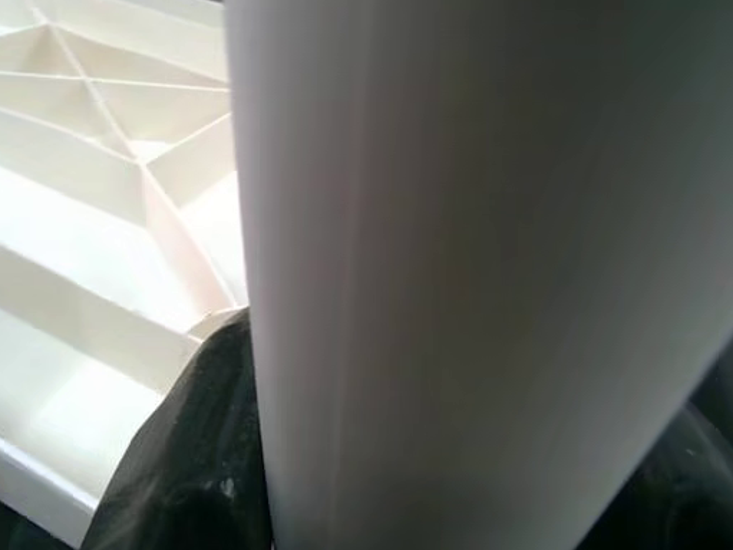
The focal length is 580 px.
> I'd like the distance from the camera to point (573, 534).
That's 6.2cm.
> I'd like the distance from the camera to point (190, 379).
That's 6.6cm.
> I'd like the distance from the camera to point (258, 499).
That's 6.1cm.
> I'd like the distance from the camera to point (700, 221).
That's 4.9cm.
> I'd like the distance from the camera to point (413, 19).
That's 4.0cm.
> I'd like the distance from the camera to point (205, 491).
That's 5.6cm.
